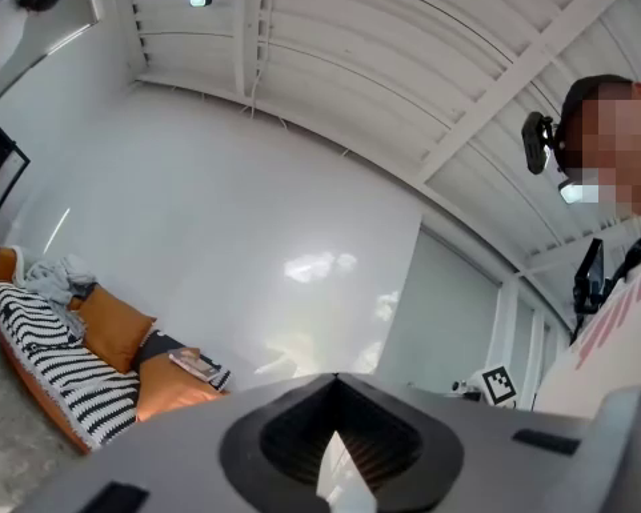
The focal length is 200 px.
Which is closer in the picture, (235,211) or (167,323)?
(167,323)

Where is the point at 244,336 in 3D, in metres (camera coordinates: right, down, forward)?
(-0.475, 0.486, 1.148)

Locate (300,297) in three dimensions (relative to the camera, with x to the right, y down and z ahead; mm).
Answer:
(-133, 270, 1296)

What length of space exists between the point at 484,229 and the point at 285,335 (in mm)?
2087

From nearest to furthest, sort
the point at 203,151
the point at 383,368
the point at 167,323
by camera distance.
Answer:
the point at 167,323
the point at 383,368
the point at 203,151

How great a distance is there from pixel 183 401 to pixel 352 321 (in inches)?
41.45

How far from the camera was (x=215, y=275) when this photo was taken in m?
1.236

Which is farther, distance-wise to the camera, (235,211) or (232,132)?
(232,132)

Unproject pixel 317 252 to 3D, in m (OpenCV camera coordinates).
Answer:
(-0.019, -0.029, 1.427)

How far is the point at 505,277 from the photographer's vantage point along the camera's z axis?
187.2 centimetres

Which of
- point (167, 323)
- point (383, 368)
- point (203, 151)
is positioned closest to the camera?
point (167, 323)

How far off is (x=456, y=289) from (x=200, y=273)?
2247 mm

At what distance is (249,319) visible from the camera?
1.189 meters

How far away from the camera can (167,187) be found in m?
1.368

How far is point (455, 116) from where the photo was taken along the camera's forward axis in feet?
3.892

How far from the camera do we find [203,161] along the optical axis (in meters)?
1.501

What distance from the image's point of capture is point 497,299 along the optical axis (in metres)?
1.882

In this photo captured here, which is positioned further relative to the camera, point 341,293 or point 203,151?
point 203,151

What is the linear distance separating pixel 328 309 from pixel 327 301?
0.179 ft

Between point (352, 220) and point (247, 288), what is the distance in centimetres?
93.3

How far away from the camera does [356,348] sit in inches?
49.15

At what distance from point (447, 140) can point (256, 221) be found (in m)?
1.609

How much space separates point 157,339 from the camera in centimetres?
96.1
